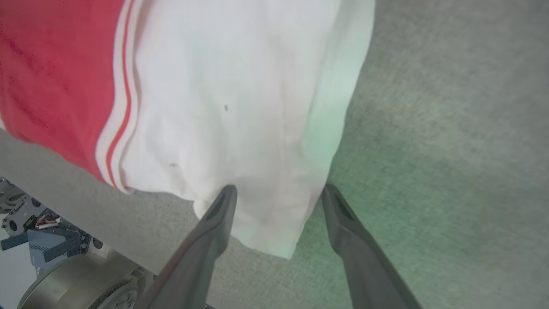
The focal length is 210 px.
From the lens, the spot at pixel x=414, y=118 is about 10.1 cm away.
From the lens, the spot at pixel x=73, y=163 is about 13.9 cm away.
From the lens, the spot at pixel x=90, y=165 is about 13.0 cm away.
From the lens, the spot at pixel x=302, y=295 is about 13.3 cm away.
